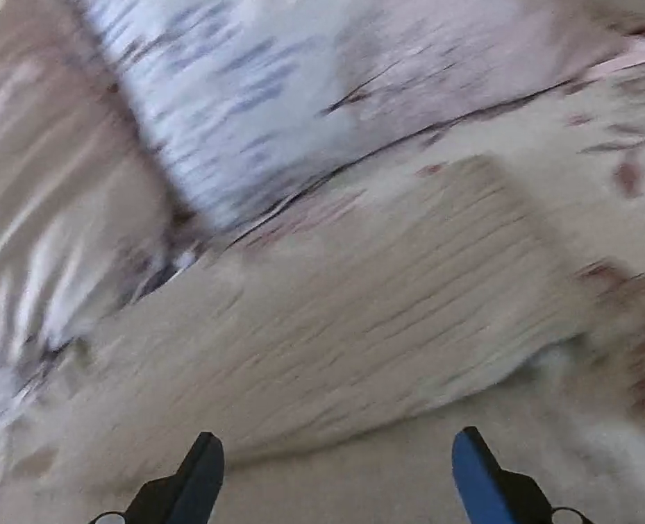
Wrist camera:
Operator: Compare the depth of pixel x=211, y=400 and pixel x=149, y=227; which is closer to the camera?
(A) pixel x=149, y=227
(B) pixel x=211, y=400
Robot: B
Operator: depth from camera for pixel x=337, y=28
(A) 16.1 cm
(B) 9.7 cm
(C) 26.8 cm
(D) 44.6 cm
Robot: C
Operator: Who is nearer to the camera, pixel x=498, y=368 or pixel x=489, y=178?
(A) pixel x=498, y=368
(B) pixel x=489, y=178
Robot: A
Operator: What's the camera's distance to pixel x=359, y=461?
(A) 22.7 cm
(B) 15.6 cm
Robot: B
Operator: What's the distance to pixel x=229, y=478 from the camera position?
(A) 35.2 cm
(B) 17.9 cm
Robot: B
